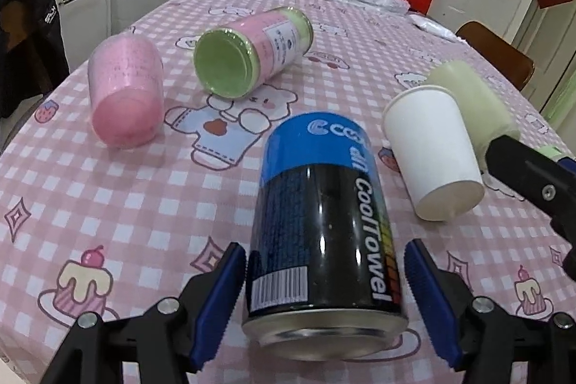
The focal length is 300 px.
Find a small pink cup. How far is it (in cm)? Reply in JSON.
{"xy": [126, 65], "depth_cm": 16.3}
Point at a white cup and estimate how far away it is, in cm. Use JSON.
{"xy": [424, 129], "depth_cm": 20.1}
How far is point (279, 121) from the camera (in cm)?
25.2
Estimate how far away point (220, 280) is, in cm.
8.9
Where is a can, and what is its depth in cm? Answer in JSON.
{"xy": [322, 273], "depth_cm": 9.0}
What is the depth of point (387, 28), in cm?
62.4
